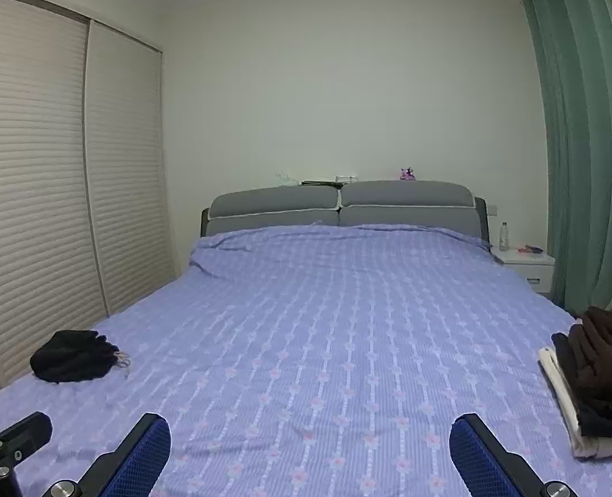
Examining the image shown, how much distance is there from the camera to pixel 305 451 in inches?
19.14

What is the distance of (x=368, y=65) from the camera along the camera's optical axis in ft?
7.68

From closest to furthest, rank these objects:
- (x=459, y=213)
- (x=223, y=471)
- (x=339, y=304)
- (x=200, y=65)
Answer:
(x=223, y=471)
(x=339, y=304)
(x=459, y=213)
(x=200, y=65)

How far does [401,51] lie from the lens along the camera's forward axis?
2277 millimetres

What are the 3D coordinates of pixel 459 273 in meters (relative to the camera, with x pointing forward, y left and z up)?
(1.439, -0.672, -0.090)

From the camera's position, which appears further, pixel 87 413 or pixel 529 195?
pixel 529 195

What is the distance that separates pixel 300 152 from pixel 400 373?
6.880ft

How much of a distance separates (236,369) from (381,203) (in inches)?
66.39

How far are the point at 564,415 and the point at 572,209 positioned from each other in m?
1.91

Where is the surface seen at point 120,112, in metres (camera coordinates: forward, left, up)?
(2.138, 1.308, 1.036)

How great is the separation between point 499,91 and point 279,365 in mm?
2556

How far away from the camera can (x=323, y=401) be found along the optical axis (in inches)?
24.09

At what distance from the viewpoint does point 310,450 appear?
1.592 ft

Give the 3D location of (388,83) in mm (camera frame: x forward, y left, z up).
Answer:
(2340, -592, 1239)

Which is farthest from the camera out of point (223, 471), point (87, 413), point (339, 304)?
point (339, 304)

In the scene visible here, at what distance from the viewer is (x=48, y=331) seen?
145.8cm

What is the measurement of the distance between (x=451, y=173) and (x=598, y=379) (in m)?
2.18

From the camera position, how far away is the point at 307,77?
2.44 meters

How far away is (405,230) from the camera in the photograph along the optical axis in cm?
200.6

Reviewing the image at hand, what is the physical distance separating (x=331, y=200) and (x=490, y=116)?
138.3 cm

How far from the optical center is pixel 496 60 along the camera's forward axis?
6.990 ft

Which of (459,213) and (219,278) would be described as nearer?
(219,278)
